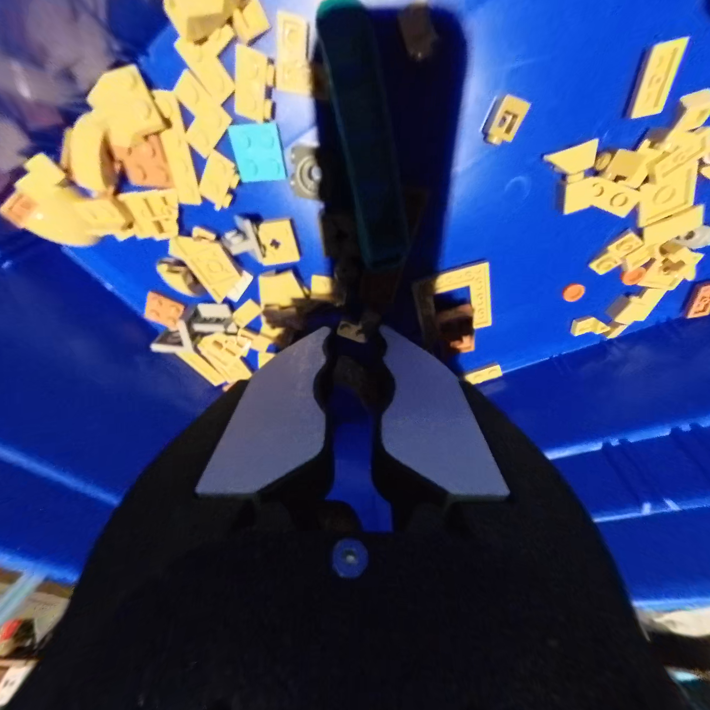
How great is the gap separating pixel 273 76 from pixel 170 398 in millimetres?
140

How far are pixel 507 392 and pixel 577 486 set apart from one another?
0.168ft

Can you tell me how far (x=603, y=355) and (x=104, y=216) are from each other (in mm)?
224

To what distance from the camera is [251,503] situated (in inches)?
2.42

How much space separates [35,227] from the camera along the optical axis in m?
0.11

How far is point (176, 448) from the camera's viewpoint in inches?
2.82

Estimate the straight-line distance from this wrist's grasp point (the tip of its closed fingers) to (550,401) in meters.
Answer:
0.10

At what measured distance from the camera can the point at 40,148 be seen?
3.89 inches

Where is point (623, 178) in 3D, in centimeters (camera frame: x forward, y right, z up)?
(10.2, 9.2, 6.0)

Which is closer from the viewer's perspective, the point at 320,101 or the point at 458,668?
the point at 458,668

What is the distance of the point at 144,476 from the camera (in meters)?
0.07

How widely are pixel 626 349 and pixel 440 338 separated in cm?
8.8

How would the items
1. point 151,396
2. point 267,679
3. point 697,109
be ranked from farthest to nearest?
point 151,396 > point 697,109 > point 267,679

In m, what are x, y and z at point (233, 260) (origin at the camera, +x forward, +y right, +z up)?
(0.124, -0.051, 0.040)

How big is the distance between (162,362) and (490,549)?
0.16 m

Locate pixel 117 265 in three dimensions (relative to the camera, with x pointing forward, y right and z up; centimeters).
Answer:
(13.4, -10.6, 4.0)

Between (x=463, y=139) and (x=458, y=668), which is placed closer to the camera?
(x=458, y=668)

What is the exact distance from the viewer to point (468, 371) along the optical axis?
16.6 centimetres

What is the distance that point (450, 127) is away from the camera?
9.7 centimetres

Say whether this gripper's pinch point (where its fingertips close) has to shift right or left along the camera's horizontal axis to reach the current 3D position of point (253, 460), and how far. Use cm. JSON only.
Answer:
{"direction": "left", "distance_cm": 2.3}

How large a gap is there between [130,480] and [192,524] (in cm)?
9.4

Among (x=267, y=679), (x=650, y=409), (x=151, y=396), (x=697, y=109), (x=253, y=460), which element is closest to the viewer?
(x=267, y=679)

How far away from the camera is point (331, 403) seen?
18.9 cm

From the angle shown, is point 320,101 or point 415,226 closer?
point 320,101

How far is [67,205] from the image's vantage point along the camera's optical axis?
109 mm

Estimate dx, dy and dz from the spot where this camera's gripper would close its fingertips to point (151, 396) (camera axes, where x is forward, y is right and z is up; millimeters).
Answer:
(0, -97, -31)

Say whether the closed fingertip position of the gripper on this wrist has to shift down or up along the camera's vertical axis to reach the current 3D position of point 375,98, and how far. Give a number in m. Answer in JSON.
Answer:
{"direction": "up", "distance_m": 0.062}
